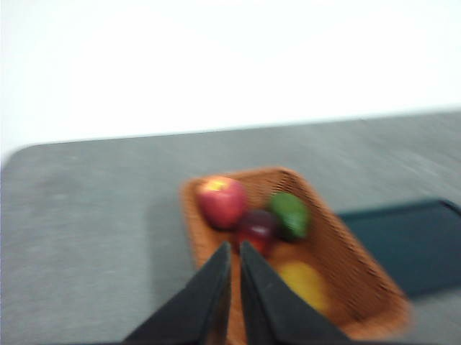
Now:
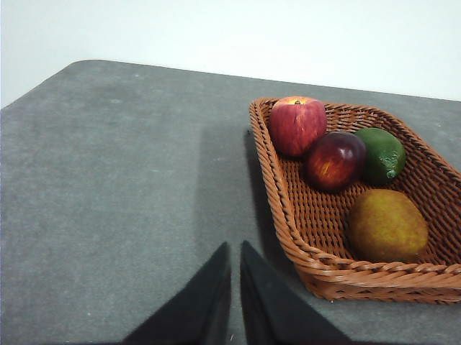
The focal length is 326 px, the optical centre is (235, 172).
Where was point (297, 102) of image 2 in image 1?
[220, 187]
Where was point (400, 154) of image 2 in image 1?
[304, 216]
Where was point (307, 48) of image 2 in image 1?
[226, 101]
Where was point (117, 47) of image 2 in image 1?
[49, 131]
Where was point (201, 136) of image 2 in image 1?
[145, 220]
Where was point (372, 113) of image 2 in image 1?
[282, 174]
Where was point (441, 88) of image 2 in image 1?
[344, 111]
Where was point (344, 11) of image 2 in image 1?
[251, 68]
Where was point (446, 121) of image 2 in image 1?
[350, 146]
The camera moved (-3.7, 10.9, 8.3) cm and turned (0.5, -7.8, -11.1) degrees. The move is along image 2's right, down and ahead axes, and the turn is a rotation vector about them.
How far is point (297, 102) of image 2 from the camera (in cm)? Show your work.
Match in image 1: (220, 187)
Lens distortion: small
With the camera's turn undone = (220, 187) rotated by (-0.5, 7.8, 11.1) degrees = (261, 191)
Disparity in y = 191 - 102 = 89 px
Pixels from centre = 191 - 172 = 19 px
Depth = (focal length · move down - pixels from centre · move ahead) / disparity = (326 · 10.9 - 19 · 8.3) / 89 = (3553.4 - 157.7) / 89 = 3395.7 / 89 = 38.2 cm
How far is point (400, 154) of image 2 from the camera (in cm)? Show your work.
Match in image 1: (304, 216)
Lens distortion: small
With the camera's turn undone = (304, 216) rotated by (-0.5, 7.8, 11.1) degrees = (341, 238)
Disparity in y = 238 - 154 = 84 px
Pixels from centre = 238 - 172 = 66 px
Depth = (focal length · move down - pixels from centre · move ahead) / disparity = (326 · 10.9 - 66 · 8.3) / 84 = (3553.4 - 547.8) / 84 = 3005.6 / 84 = 35.8 cm
